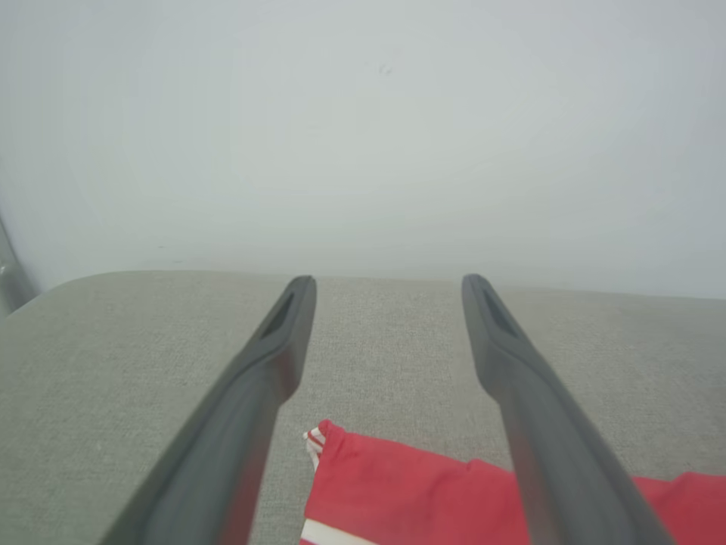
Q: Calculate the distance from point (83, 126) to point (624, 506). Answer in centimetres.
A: About 78.4 cm
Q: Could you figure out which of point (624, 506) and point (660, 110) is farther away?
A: Point (660, 110)
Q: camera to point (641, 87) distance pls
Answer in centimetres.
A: About 53.1 cm
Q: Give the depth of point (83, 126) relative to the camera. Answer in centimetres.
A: About 61.1 cm
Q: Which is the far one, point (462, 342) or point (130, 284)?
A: Point (130, 284)
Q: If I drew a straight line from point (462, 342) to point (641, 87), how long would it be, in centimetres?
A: About 52.6 cm
